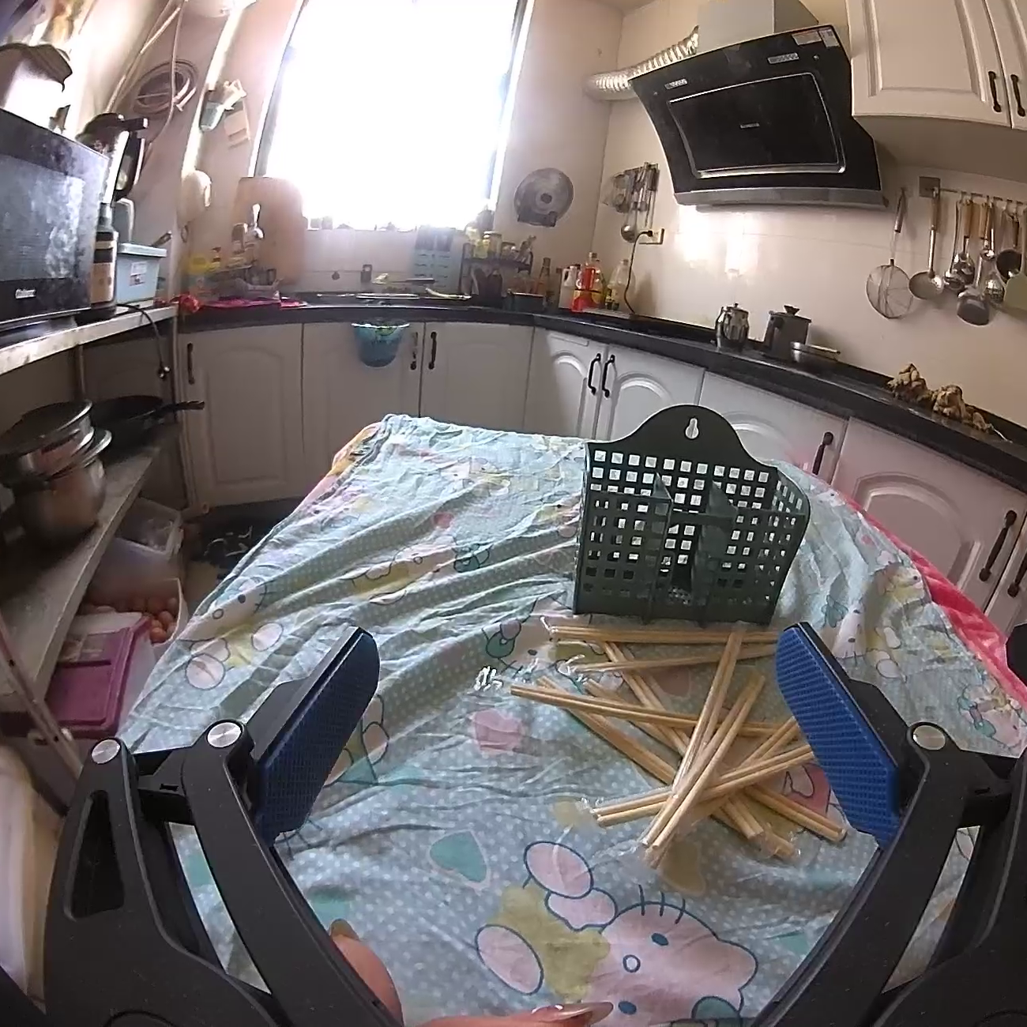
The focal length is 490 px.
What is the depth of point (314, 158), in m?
1.463
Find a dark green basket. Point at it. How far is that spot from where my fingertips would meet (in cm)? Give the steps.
Where the fingertips would meet: at (569, 630), depth: about 13.1 cm
Dark green basket: at (690, 529), depth: about 37.1 cm
Ahead = object depth - fingertip depth = 37.1 - 13.1 = 24.0 cm
Right of the fingertips: about 9.4 cm
Down from the fingertips: about -1.4 cm
Total distance = sqrt(ahead^2 + right^2 + down^2) = sqrt(24.0^2 + 9.4^2 + (-1.4)^2) = 25.8 cm
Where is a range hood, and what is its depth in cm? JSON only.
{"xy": [752, 122], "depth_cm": 113.9}
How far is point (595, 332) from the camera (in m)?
1.385
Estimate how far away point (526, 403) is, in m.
1.820
